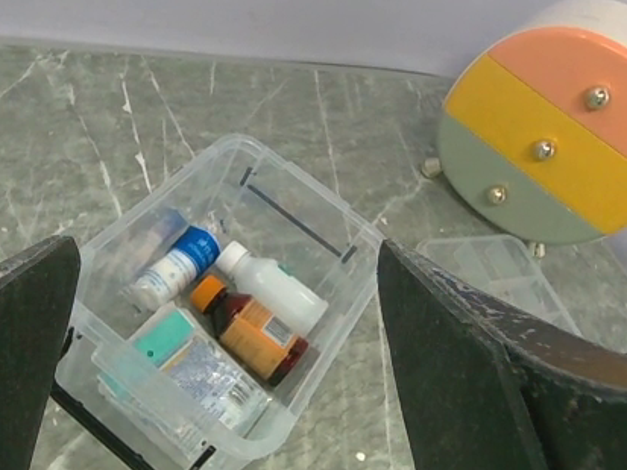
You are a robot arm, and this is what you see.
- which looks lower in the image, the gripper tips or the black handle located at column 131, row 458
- The black handle located at column 131, row 458 is lower in the image.
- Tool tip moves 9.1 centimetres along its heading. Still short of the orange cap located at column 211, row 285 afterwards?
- Yes.
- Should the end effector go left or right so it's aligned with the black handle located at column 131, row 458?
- Going by the photo, left.
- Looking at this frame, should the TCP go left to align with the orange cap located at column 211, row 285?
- Yes.
